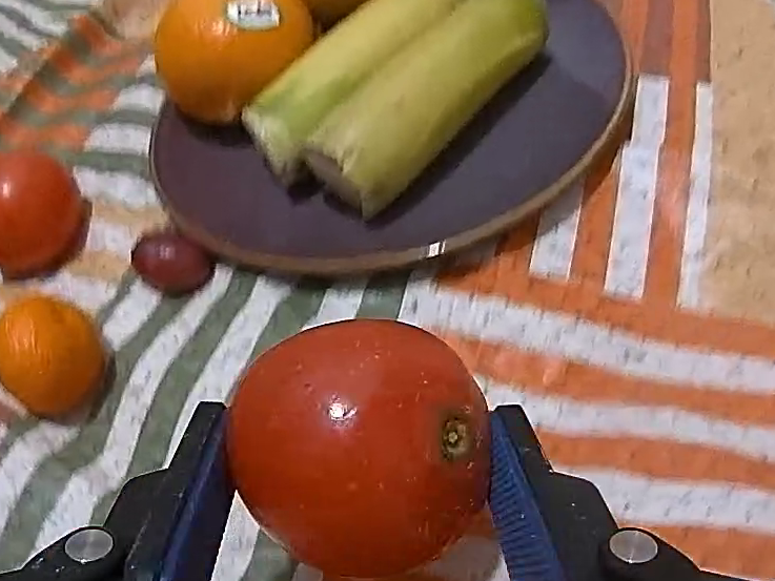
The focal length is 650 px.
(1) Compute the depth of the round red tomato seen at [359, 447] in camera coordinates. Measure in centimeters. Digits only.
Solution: 9.5
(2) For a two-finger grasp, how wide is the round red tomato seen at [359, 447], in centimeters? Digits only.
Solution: 4.4
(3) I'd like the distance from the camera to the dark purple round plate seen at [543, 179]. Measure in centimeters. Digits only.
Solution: 19.2
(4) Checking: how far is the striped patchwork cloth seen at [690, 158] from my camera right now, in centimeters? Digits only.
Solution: 19.3
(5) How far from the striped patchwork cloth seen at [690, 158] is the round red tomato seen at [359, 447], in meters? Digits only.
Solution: 0.161
